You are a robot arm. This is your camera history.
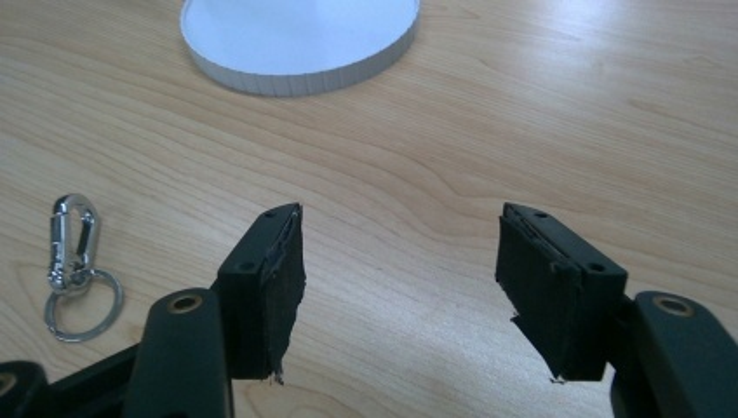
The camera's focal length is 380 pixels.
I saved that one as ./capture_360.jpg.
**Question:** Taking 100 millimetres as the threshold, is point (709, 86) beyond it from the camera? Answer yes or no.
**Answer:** yes

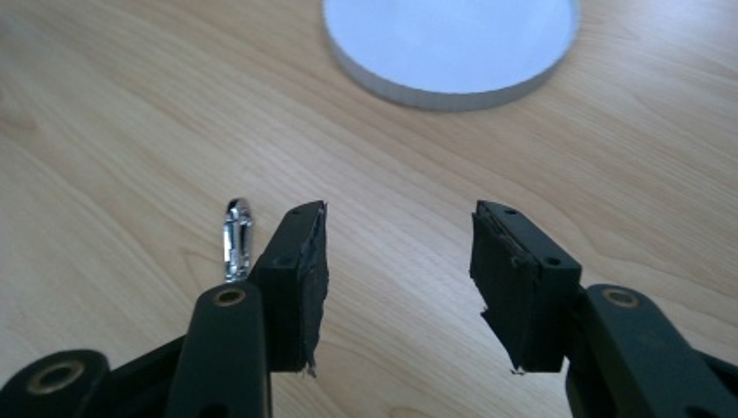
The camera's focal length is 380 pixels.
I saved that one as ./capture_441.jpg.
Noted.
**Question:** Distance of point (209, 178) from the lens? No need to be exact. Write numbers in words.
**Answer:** two hundred seventeen millimetres

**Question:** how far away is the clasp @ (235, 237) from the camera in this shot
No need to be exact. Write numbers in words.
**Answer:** one hundred eighty millimetres

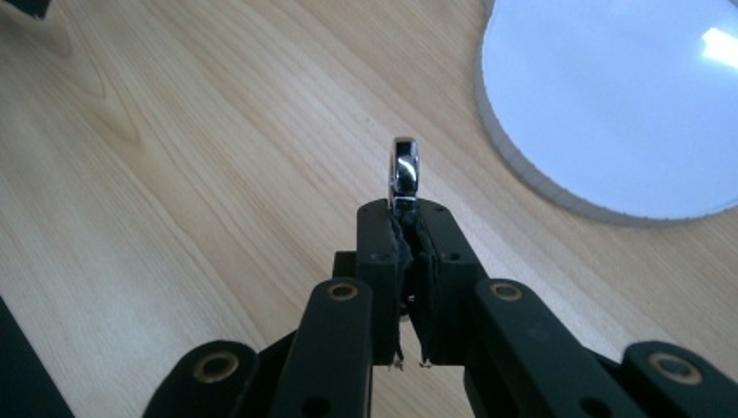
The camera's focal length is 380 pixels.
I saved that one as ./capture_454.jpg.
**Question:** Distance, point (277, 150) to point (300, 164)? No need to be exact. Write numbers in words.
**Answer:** sixteen millimetres

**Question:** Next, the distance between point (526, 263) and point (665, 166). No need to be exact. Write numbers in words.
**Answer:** eighty-eight millimetres

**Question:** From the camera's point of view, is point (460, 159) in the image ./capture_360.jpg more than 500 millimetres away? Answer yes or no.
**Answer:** no

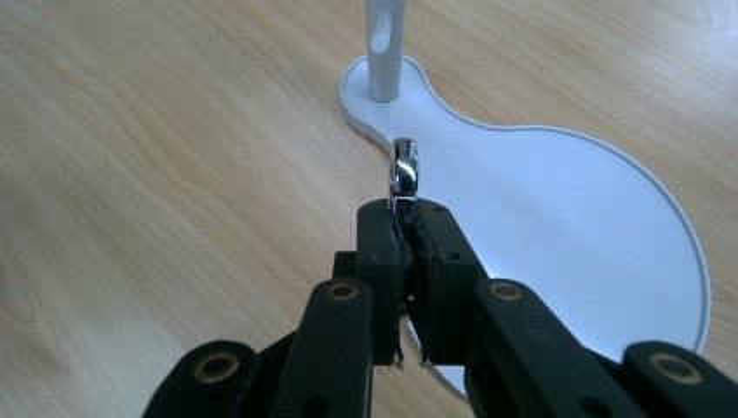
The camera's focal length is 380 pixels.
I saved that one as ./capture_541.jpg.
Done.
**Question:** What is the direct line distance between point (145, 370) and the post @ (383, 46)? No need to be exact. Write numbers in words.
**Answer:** two hundred nineteen millimetres

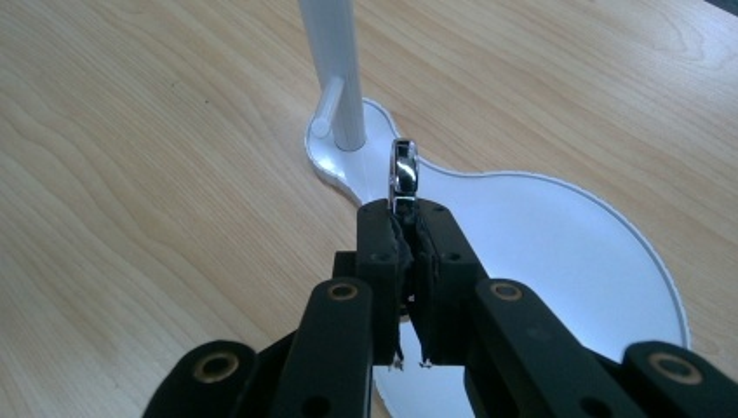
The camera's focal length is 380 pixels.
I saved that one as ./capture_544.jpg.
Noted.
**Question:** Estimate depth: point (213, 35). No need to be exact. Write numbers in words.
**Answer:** two hundred eighty-seven millimetres

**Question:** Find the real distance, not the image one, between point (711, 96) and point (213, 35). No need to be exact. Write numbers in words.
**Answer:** three hundred fifty-one millimetres

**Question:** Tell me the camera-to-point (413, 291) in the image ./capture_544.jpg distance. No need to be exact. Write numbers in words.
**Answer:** ninety-two millimetres

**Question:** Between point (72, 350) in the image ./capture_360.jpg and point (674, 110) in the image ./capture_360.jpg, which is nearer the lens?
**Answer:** point (72, 350) in the image ./capture_360.jpg

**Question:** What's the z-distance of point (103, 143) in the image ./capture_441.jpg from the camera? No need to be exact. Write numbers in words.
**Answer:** two hundred thirty millimetres

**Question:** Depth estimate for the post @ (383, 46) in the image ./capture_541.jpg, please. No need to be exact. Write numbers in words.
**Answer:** one hundred seventy-four millimetres

